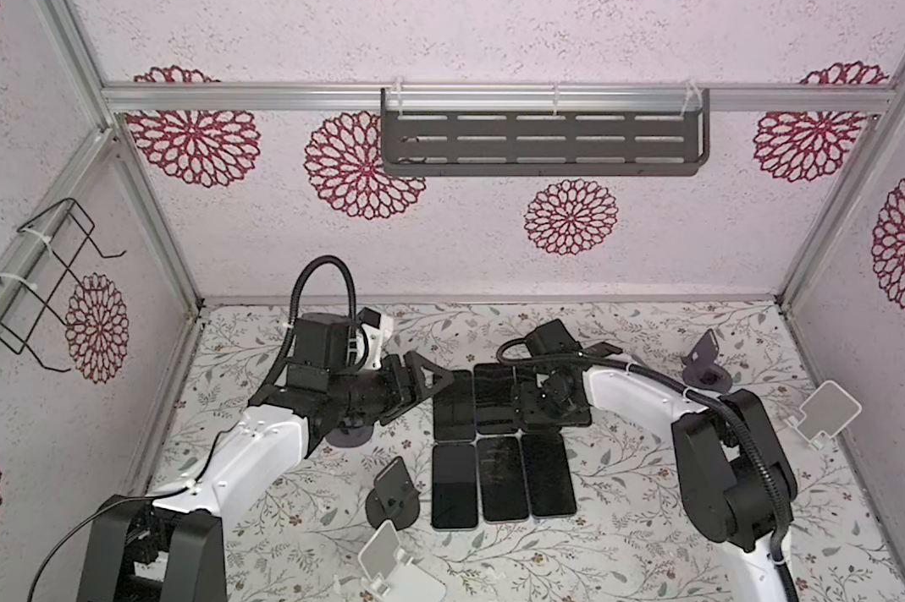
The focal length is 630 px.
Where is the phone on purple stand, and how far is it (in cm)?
(453, 413), 108.0 cm
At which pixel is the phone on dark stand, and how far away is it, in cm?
(454, 462), 100.1 cm
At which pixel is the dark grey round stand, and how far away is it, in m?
(395, 498), 0.910 m
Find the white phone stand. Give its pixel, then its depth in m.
(416, 593), 0.874 m
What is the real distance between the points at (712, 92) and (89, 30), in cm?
89.8
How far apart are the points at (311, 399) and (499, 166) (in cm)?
49.4
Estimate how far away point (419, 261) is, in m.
1.199
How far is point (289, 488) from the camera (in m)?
0.981
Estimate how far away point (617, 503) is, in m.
0.966
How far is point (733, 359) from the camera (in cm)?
115.3
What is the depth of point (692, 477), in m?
0.608
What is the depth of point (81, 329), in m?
0.932
